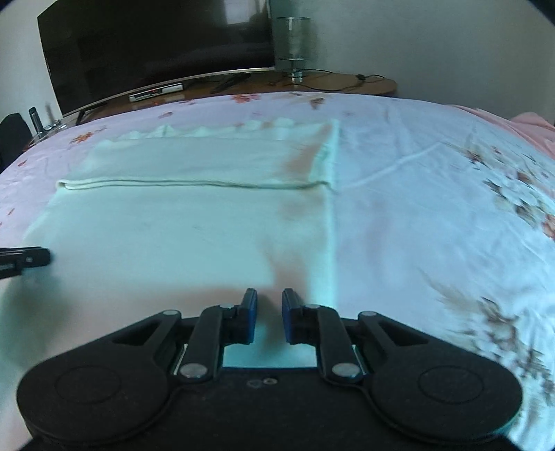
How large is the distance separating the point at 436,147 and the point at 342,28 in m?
0.947

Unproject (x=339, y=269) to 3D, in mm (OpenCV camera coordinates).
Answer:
(47, 23, 174)

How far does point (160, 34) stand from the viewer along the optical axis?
2.357 ft

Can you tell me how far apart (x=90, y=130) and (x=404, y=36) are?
1269mm

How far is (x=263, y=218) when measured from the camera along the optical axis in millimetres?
209

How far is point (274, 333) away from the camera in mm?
142

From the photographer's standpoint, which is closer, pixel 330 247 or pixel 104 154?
pixel 330 247

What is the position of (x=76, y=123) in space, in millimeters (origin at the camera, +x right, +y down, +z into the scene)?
(-995, -571, 934)

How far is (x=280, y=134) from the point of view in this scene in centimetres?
32.0

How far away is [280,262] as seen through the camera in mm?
176

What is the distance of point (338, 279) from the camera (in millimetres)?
169

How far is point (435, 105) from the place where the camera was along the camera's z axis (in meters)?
0.448

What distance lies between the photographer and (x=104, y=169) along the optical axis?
30.4 cm

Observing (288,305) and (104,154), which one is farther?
(104,154)

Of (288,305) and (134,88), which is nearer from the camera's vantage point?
(288,305)

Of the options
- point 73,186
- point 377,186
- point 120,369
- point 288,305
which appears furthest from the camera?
point 73,186

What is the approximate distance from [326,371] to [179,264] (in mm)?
150

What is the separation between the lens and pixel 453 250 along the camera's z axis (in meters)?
0.179

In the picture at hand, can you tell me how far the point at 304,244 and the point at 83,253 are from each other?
0.200 meters

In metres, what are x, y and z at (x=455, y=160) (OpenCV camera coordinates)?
(0.255, -0.105, 0.282)

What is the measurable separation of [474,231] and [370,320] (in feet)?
0.631

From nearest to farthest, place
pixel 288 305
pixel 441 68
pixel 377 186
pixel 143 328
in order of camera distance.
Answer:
1. pixel 143 328
2. pixel 288 305
3. pixel 377 186
4. pixel 441 68

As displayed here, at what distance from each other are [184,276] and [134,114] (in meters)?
0.540
